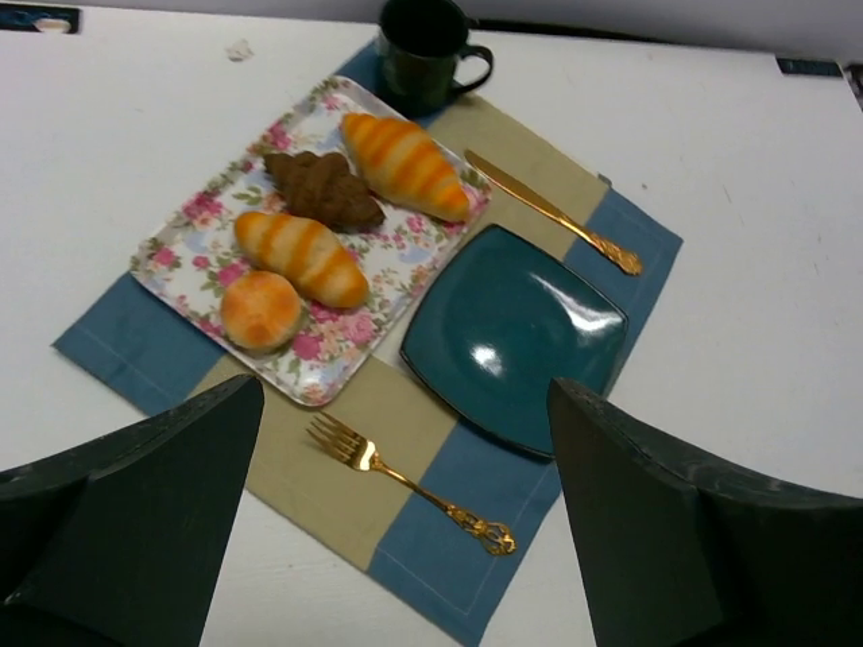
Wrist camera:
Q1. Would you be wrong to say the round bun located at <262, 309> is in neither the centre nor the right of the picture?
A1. No

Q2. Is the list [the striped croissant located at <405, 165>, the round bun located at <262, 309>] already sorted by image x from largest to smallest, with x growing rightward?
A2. Yes

